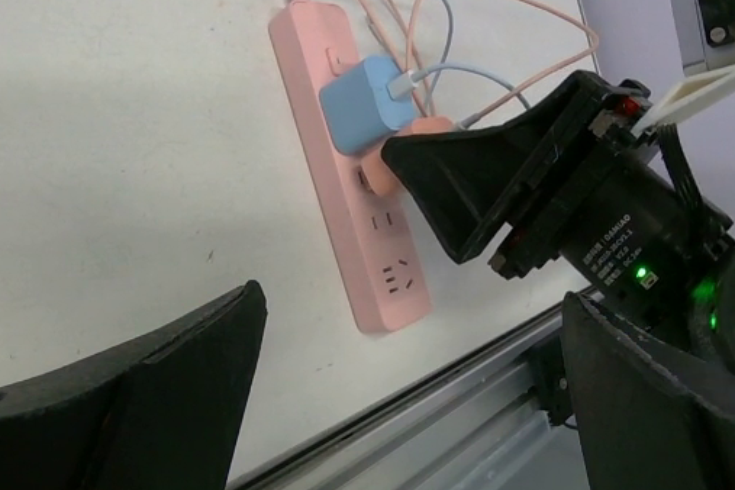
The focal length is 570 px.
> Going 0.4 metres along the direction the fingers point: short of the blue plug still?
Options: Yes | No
No
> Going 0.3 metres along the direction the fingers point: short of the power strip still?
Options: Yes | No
No
